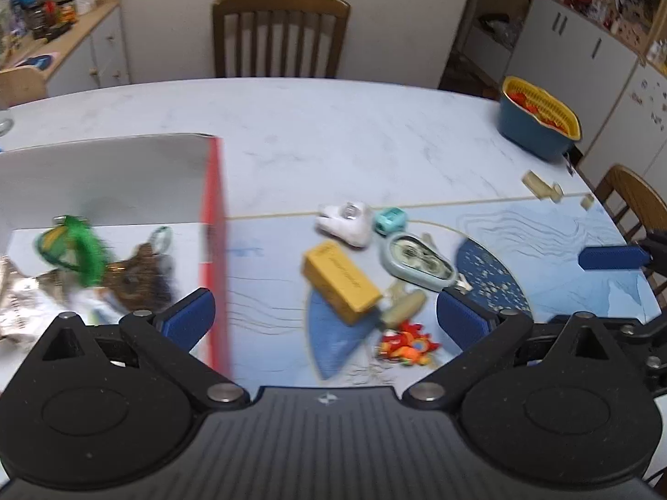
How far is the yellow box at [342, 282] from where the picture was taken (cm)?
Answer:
About 28.4 centimetres.
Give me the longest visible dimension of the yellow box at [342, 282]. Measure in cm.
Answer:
About 7.4 centimetres.
